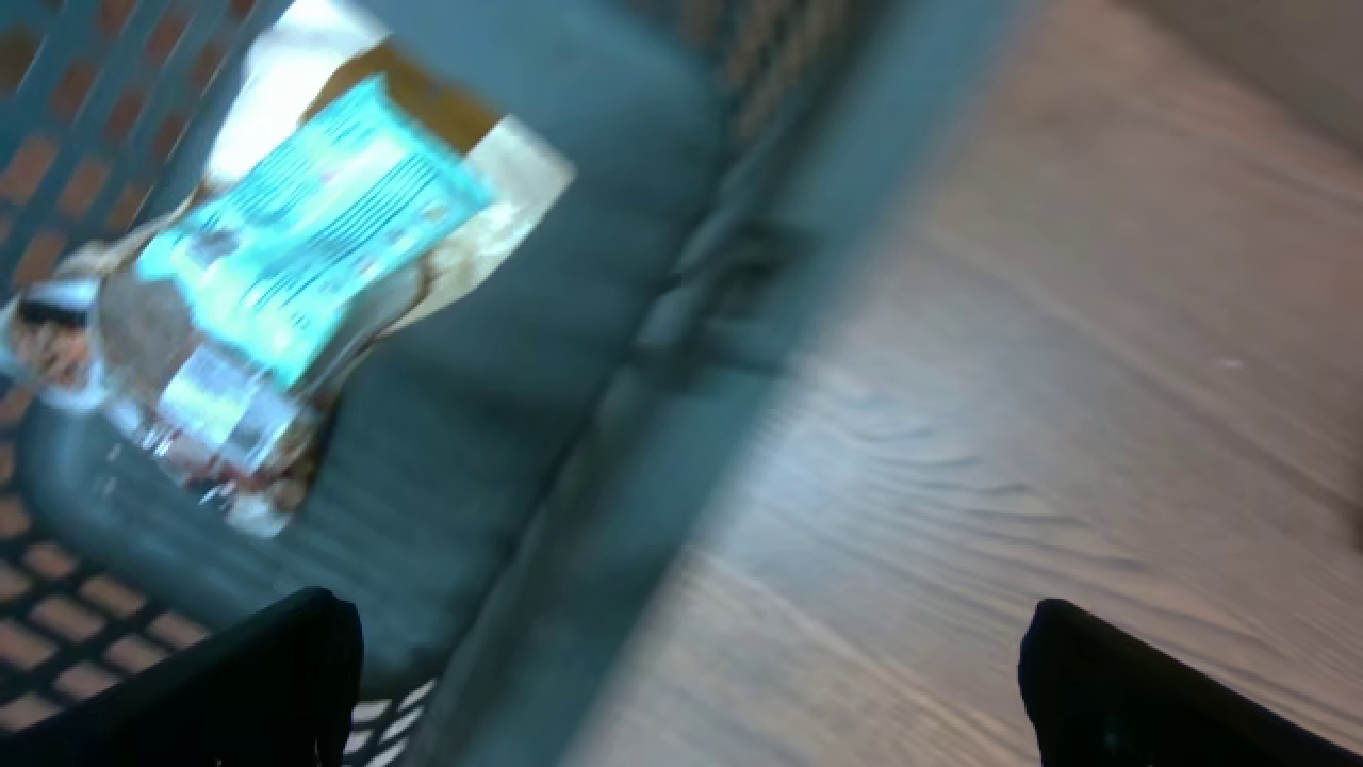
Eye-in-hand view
1. Camera-to-teal packet near <363, 192> range? Round it.
About 12 in from the camera.
2. How long is it, the teal packet near <363, 192>? Round it.
close to 5 in
